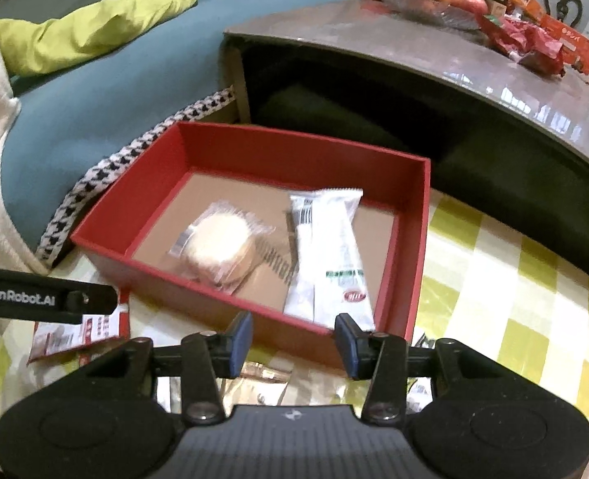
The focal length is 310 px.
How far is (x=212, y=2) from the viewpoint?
1.599 ft

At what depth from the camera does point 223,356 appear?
9.2 cm

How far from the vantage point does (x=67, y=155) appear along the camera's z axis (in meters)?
0.234

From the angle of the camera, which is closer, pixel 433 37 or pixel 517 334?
pixel 517 334

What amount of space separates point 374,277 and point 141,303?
0.720 feet

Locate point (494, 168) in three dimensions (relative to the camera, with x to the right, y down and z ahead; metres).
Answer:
(0.203, -0.074, 0.258)

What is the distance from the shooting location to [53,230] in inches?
9.49

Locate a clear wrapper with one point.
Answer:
[219,245]

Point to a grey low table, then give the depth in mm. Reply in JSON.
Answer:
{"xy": [413, 56], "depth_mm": 256}

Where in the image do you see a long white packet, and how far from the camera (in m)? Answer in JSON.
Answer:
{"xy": [331, 250], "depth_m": 0.255}

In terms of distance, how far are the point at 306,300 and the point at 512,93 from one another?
28.6 centimetres

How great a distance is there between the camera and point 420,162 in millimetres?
263

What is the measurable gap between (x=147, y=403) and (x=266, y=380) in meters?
0.181

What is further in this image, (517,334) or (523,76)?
(523,76)

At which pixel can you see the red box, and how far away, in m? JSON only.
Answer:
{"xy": [191, 291], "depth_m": 0.196}

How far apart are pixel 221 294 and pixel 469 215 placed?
27.9 cm

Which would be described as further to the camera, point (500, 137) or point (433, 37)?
point (433, 37)

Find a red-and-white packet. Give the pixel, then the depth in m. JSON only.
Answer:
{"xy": [79, 332], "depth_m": 0.224}

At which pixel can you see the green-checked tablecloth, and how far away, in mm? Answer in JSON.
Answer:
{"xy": [496, 291], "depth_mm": 246}

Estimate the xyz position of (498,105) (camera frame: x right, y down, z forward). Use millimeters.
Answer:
(176, -117, 203)

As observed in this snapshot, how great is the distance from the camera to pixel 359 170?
11.68 inches

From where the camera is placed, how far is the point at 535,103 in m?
0.215

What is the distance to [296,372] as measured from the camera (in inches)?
8.71
